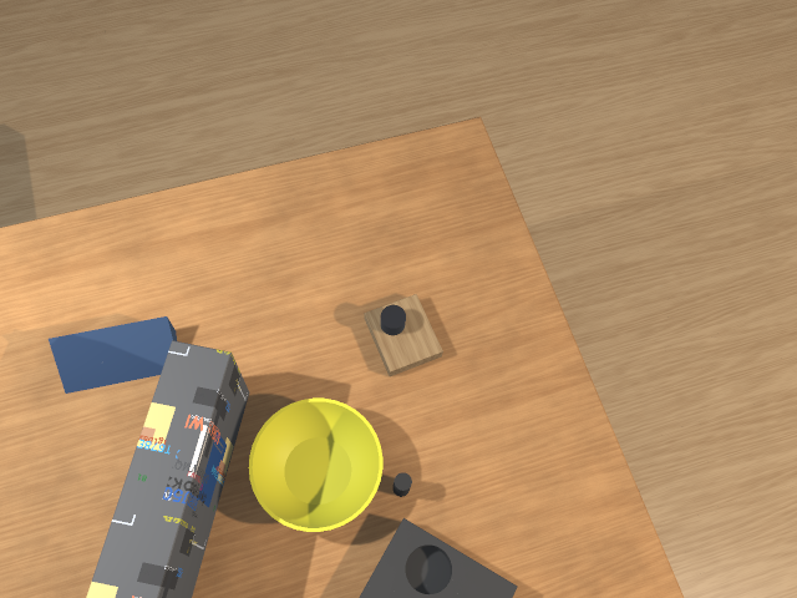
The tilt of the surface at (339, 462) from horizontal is 0 deg.
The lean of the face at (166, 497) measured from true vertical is 90 deg.
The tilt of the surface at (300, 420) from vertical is 35 deg.
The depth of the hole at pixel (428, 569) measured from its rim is 15 mm.
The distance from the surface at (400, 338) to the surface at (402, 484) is 137 mm.
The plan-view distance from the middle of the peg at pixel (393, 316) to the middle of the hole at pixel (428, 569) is 218 mm.
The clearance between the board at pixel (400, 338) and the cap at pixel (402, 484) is 94 mm.
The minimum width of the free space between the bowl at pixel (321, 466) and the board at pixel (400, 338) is 55 mm.
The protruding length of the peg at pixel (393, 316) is 18 mm.
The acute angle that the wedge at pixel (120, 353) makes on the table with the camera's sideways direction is 13 deg.
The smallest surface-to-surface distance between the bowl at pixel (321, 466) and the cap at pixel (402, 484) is 12 mm.
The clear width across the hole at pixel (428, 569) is 38 mm.
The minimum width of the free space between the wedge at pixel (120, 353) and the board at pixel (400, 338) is 174 mm.
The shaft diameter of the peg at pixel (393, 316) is 23 mm.
